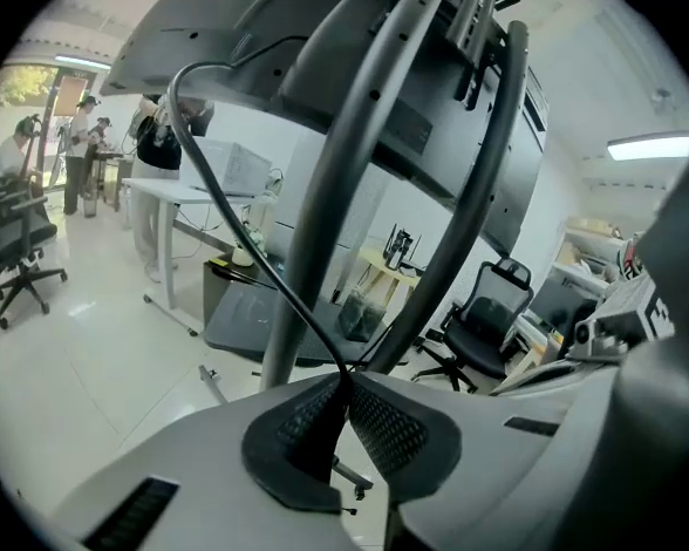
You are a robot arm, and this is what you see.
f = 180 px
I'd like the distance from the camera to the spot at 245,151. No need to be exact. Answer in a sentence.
The camera is separated from the spot at 245,151 by 72 cm.
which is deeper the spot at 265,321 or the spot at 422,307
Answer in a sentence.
Of the spot at 265,321 and the spot at 422,307, the one sitting further away is the spot at 265,321.
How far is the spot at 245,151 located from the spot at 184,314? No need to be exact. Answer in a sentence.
From the spot at 245,151 to the spot at 184,314 it is 99 cm.
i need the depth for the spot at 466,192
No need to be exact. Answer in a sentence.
The spot at 466,192 appears at a camera distance of 22 cm.
